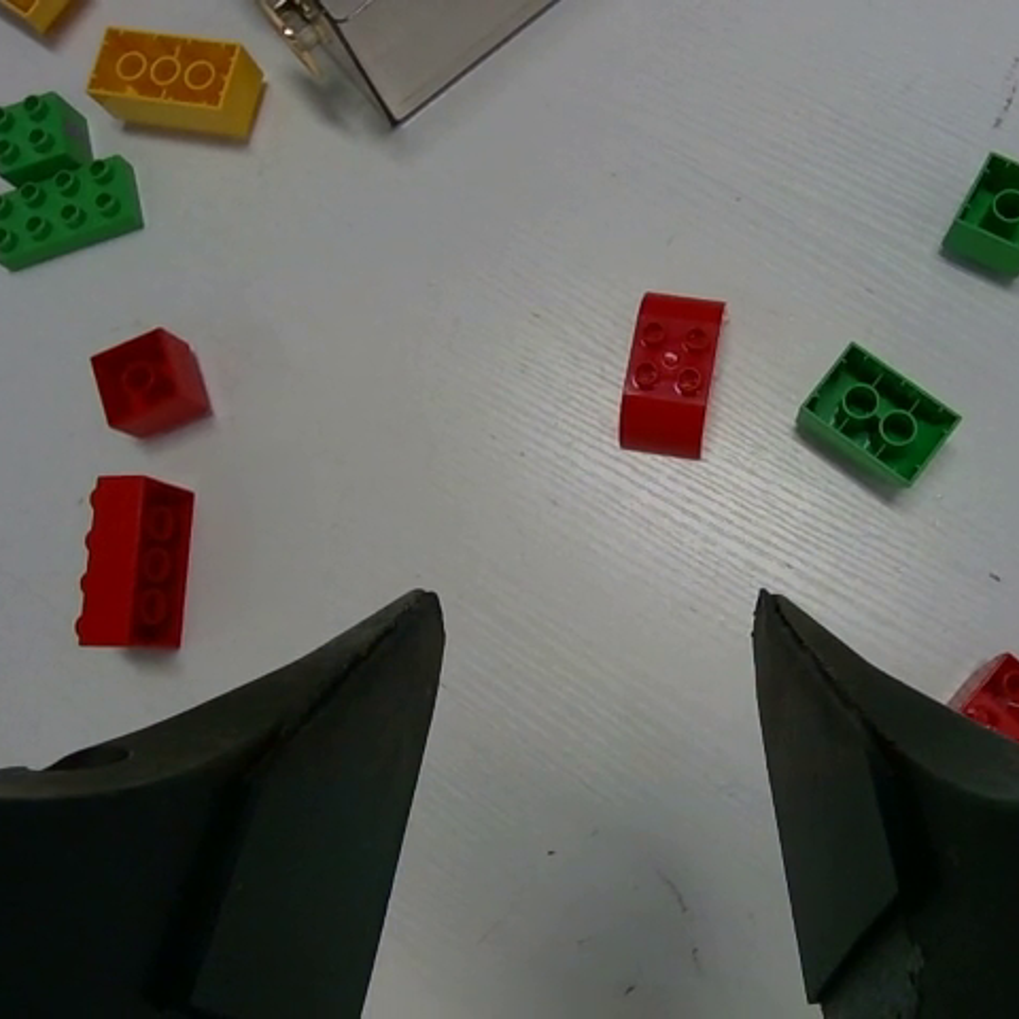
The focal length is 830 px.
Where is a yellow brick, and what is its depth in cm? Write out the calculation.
Position in the image: (179, 83)
Edges: (94, 70), (262, 94)
Span in pixels = sqrt((262 - 94)^2 + (94 - 70)^2) = 170 px
Physical span ≈ 7.1 cm
Distance from the camera = focal length * physical span / span in pixels = 830 * 7.1 / 170 = 34.7 cm
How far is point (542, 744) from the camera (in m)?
0.308
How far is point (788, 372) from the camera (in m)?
0.323
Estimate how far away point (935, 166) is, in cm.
33.2
